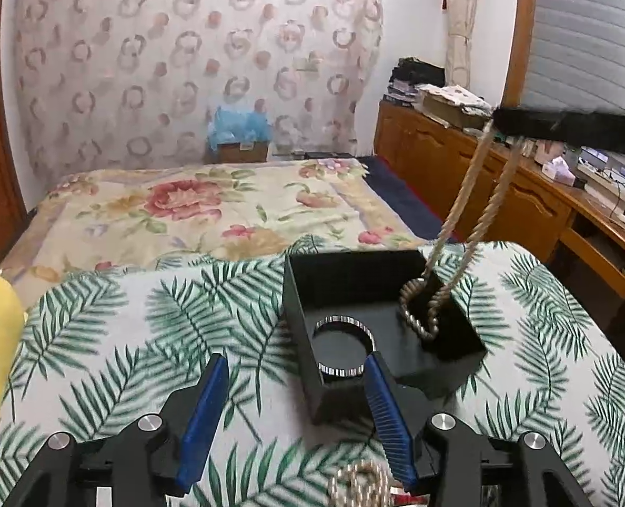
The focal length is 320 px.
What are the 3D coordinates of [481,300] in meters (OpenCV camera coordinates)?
(0.196, 0.051, 0.336)

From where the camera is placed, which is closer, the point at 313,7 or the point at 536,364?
the point at 536,364

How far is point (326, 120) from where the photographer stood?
203.4 centimetres

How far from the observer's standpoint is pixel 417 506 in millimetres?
156

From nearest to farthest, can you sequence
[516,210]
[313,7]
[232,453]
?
1. [232,453]
2. [516,210]
3. [313,7]

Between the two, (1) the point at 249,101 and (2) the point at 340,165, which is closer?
(2) the point at 340,165

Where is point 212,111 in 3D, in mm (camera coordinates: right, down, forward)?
(-601, -887, 1787)

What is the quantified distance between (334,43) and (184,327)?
6.761 ft

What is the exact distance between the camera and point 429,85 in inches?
65.77

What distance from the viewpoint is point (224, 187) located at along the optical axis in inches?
44.86

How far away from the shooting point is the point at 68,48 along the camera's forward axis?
45.72 inches

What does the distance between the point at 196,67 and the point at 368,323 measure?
189.7 centimetres

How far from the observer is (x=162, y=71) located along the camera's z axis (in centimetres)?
151.9

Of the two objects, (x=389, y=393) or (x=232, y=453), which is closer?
(x=389, y=393)

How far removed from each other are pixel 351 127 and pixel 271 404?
2.15 m

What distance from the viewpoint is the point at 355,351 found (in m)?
0.26

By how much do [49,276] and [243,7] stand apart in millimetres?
1758

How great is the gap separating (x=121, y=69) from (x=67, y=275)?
1450 millimetres

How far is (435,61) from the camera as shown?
1.94 meters

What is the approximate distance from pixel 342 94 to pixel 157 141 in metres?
1.22

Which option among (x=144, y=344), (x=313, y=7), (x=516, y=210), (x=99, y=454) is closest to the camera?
(x=99, y=454)

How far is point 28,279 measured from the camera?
1.761ft

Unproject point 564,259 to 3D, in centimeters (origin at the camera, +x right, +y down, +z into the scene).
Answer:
(114.0, 0.1, 113.7)
